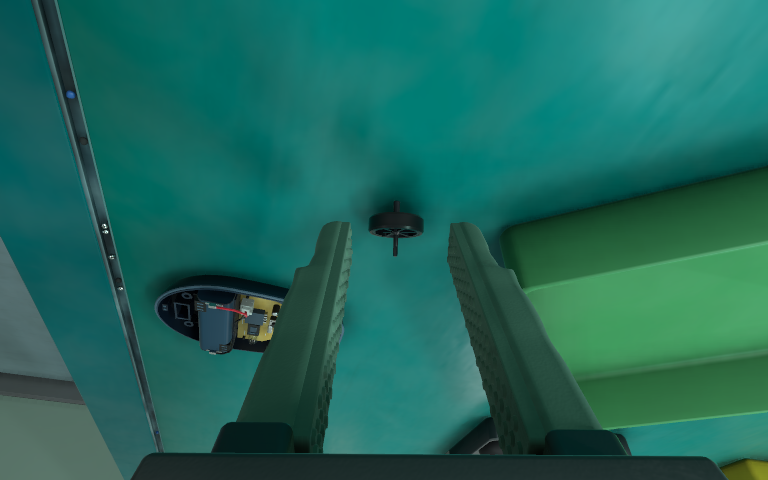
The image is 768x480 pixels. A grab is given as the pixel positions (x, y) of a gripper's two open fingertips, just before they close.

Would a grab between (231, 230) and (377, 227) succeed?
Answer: No

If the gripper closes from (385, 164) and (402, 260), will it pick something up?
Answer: Yes

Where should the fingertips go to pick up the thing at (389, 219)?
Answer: [[344, 218], [447, 216]]

